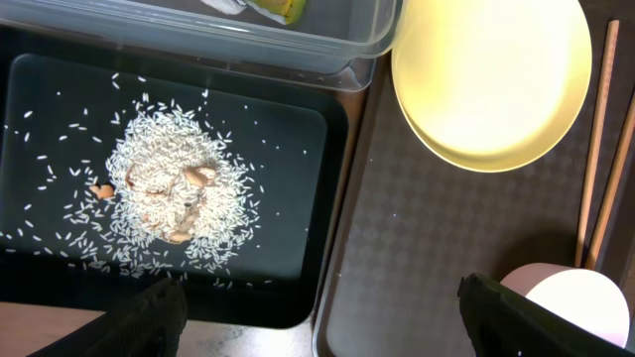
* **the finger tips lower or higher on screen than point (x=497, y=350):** higher
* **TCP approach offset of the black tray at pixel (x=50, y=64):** 188 mm
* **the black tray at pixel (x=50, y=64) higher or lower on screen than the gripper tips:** higher
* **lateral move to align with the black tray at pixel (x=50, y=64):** 207 mm to the left
